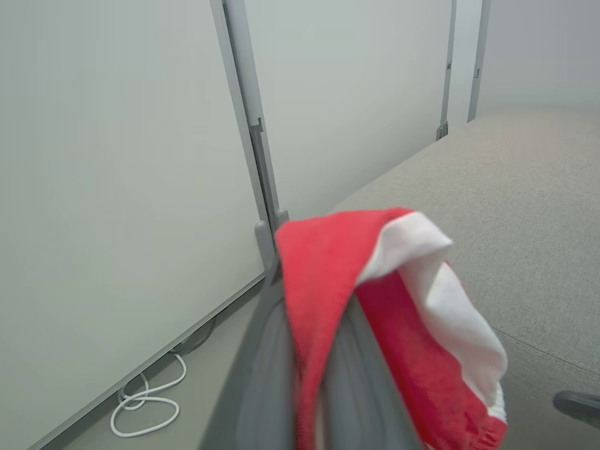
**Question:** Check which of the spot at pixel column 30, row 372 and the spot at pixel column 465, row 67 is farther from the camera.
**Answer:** The spot at pixel column 465, row 67

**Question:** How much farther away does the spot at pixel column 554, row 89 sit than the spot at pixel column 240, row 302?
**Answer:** Approx. 15.5 cm

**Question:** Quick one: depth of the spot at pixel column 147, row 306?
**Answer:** Approx. 67.4 cm

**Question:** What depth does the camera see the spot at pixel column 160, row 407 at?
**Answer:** Approx. 69.3 cm

